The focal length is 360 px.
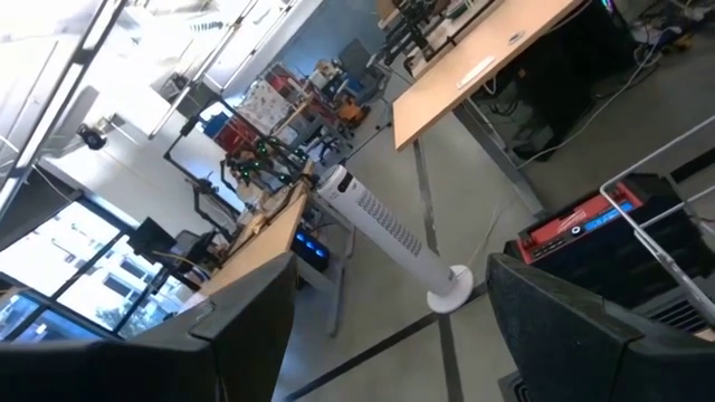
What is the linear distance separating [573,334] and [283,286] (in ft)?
0.21

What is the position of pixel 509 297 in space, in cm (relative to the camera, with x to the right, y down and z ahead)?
(3.8, 2.4, 9.2)

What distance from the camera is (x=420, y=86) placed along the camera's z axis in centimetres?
199.2

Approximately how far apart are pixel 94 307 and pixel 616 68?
5.04m

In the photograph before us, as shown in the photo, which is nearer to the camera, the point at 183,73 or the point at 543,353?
the point at 543,353

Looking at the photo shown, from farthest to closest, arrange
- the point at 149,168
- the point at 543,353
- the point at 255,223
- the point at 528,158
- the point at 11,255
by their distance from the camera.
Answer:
the point at 149,168, the point at 11,255, the point at 255,223, the point at 528,158, the point at 543,353

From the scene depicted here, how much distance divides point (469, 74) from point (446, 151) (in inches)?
60.40

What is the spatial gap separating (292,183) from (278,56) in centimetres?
224.1

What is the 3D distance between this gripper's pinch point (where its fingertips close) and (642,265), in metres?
1.34

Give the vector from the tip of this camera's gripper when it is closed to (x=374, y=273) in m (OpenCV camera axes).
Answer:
(0.092, 0.481, 2.530)

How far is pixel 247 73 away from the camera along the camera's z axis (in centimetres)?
465.6

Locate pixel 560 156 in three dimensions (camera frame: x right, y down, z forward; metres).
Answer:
(1.099, -0.262, 1.983)

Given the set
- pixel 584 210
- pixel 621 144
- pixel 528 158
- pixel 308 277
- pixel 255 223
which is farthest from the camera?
pixel 255 223

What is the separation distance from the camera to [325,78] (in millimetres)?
4612

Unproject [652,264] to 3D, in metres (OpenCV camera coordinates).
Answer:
(0.904, 0.185, 1.107)

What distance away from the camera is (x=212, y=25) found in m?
4.46

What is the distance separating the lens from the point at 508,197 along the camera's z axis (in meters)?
2.08

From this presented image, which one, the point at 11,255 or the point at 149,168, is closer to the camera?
the point at 11,255

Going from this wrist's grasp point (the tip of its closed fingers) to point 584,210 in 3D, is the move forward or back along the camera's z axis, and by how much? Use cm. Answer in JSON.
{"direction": "forward", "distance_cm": 104.1}

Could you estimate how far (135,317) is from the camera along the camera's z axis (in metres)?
3.93

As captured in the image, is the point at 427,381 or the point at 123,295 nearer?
the point at 427,381

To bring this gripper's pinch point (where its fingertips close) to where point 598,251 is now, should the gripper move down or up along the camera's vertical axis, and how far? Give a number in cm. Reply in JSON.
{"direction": "down", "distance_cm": 12.7}

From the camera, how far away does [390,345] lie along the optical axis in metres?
2.00

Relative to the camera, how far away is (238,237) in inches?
133.38

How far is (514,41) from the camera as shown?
143.5 centimetres

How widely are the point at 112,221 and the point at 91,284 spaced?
0.73 metres

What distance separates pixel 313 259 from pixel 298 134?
2.19m
